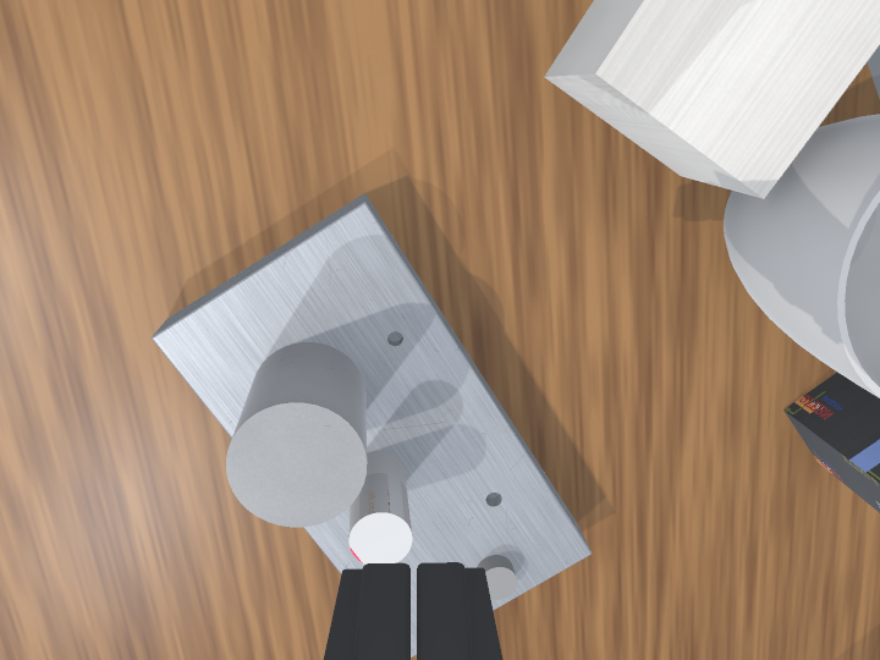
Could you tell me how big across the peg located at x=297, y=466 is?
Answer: About 38 millimeters.
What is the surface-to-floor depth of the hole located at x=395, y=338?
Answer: About 5 millimeters.
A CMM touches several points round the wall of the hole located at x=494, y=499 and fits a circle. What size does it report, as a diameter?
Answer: About 6 millimeters.
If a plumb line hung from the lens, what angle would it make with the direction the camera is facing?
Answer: About 19°.
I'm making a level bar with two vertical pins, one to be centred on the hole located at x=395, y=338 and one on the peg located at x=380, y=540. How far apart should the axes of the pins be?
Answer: About 51 millimeters.
